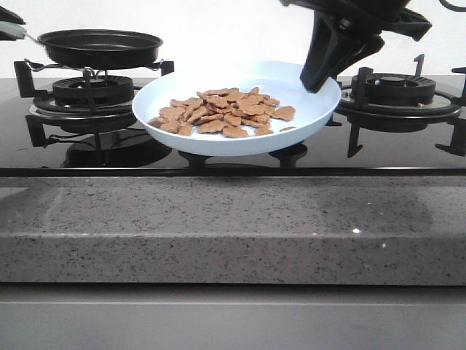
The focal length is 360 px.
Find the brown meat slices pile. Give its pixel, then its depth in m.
(245, 112), 0.300 m
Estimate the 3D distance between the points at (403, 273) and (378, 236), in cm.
3.5
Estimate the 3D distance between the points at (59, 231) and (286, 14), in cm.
66.1
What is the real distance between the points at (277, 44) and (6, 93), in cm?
61.8
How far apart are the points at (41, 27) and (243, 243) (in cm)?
76.0
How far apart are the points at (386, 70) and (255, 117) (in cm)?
59.7
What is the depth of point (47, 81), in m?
0.798
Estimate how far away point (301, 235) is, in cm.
23.2
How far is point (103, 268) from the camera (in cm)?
24.5
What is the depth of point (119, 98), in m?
0.497
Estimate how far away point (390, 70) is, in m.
0.771
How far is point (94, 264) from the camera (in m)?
0.243
